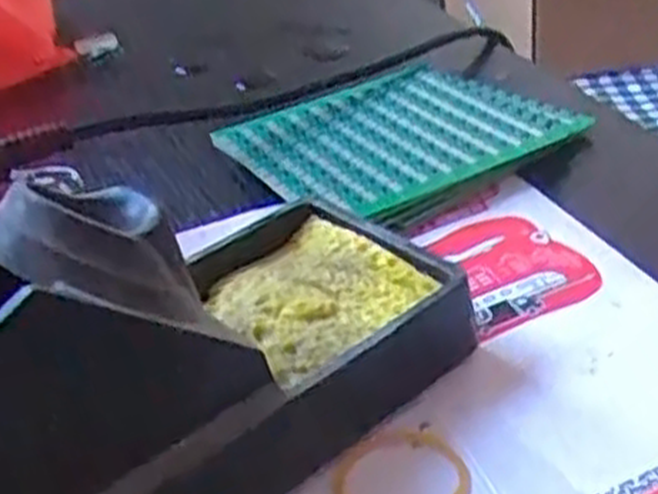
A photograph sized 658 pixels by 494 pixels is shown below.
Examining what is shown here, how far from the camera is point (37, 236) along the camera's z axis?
0.188 metres

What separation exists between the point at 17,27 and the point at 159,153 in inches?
5.39

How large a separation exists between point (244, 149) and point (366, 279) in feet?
0.367

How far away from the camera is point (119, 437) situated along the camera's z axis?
19.6 centimetres

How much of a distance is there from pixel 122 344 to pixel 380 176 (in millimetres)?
151

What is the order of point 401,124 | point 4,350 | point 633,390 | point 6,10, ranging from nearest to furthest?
point 4,350, point 633,390, point 401,124, point 6,10

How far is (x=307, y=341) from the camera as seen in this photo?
24.1cm

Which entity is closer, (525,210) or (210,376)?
(210,376)

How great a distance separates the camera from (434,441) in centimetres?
23.1

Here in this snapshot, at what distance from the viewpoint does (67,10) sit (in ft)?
1.821

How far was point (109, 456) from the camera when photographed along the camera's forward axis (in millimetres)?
195

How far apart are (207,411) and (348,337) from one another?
0.048 m

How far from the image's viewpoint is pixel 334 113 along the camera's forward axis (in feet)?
1.215

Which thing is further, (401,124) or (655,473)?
(401,124)

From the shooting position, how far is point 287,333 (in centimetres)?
24.5

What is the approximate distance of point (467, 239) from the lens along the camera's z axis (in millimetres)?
304

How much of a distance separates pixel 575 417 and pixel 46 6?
355 mm

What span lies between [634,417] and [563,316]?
4.5 centimetres

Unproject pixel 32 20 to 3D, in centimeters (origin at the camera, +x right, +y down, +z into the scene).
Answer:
(-14.2, -10.9, 47.1)

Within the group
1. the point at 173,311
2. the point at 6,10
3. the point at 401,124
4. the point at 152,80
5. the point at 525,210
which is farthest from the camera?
the point at 152,80

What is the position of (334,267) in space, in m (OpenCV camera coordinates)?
(0.002, 0.006, 0.267)

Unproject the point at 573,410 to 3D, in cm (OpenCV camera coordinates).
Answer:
(6.2, 4.2, 23.3)

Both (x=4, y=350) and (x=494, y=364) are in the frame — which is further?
(x=494, y=364)
